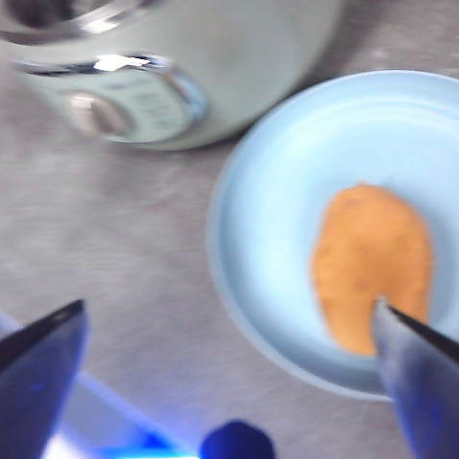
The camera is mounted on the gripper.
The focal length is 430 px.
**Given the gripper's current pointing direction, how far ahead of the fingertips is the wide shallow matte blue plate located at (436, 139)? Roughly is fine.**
In the gripper's forward direction, the gap from the tips to the wide shallow matte blue plate located at (436, 139) measures 16 centimeters.

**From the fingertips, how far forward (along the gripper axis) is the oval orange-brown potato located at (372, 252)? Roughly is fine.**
Along the gripper's pointing direction, the oval orange-brown potato located at (372, 252) lies ahead of the fingertips by 8 centimeters.

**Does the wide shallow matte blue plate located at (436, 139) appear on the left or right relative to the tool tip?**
With the gripper as reference, the wide shallow matte blue plate located at (436, 139) sits to the right.

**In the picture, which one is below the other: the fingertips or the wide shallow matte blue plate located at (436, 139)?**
The fingertips appear below the wide shallow matte blue plate located at (436, 139) in the picture.

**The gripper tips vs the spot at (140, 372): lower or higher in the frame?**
In the frame, the gripper tips appear higher than the spot at (140, 372).

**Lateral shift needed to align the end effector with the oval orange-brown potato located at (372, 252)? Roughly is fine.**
I need to move sideways to line up with the oval orange-brown potato located at (372, 252), and the move is 7 centimeters right.

